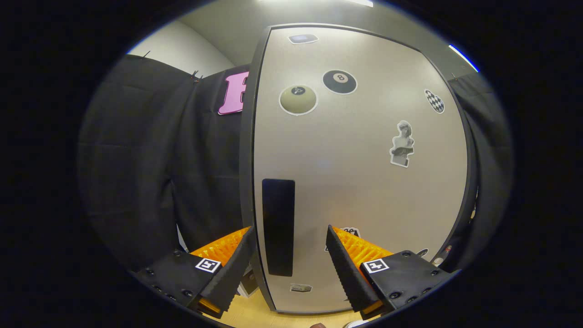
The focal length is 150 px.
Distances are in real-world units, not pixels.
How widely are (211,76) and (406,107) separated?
3.975 feet

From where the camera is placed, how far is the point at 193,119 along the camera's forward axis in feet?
2.424

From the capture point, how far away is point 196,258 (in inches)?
2.49

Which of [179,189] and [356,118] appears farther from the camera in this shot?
[179,189]

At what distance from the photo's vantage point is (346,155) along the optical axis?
0.156 m

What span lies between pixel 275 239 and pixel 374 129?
0.194m

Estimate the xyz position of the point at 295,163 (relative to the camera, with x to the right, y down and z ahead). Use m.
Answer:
(0.001, -0.008, 0.162)

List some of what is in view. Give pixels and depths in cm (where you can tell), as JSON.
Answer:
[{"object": "dark vertical handle", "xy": [278, 226], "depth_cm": 16.6}, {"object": "shoe cabinet door", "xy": [360, 182], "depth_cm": 15.6}, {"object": "light wooden floor", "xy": [248, 312]}]

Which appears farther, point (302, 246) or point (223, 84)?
point (223, 84)

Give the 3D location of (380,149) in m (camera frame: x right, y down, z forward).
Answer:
(0.099, -0.028, 0.151)

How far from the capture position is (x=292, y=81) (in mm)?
159

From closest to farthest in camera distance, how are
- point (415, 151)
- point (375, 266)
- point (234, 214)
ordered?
1. point (375, 266)
2. point (415, 151)
3. point (234, 214)

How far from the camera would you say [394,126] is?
5.80 inches

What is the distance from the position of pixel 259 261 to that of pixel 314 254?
0.080 metres

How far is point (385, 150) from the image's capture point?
150mm

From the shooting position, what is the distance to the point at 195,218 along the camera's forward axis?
731 mm

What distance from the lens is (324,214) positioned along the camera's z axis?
0.161 m

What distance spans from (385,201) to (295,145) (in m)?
0.133
